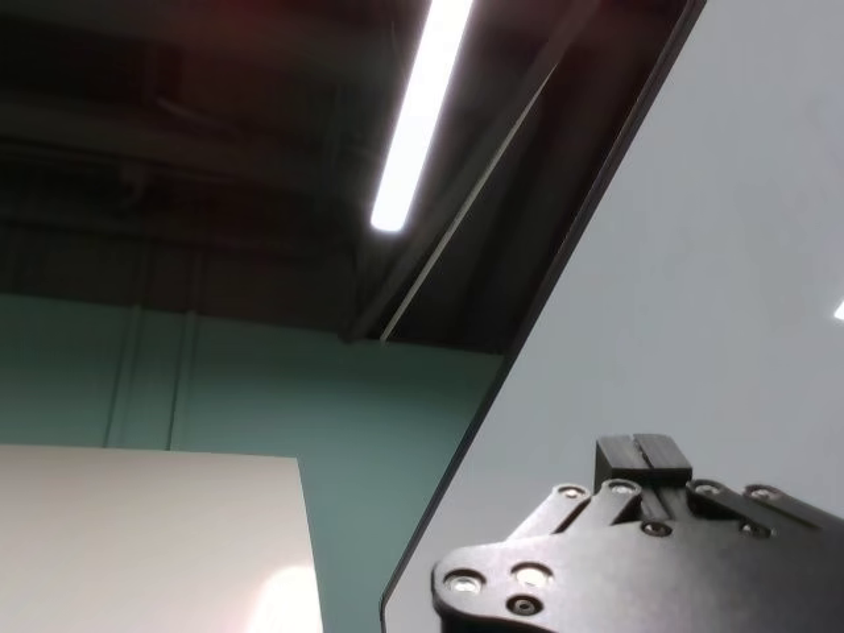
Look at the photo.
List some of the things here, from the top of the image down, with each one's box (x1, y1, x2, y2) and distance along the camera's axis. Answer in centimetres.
- fluorescent tube light: [371, 0, 473, 232]; 174.5 cm
- white panel: [386, 0, 844, 633]; 46.4 cm
- white panel: [0, 446, 322, 633]; 155.7 cm

